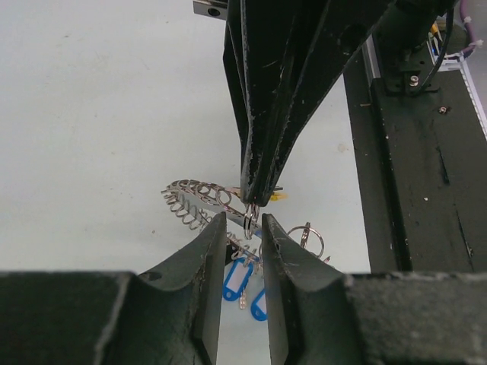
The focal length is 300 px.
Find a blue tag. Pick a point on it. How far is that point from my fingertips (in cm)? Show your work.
Where the fingertips would meet: at (242, 220), depth ~ 14.9 cm
Blue tag: at (236, 281), depth ~ 32.5 cm
Ahead = object depth - fingertip depth = 32.5 - 14.9 = 17.6 cm
Right of the fingertips ~ -0.9 cm
Down from the fingertips ~ 8.8 cm
Distance = sqrt(ahead**2 + right**2 + down**2) = sqrt(17.6**2 + (-0.9)**2 + 8.8**2) = 19.7 cm
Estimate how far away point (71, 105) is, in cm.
45.6
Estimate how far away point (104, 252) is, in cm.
35.4
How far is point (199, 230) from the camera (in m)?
0.355
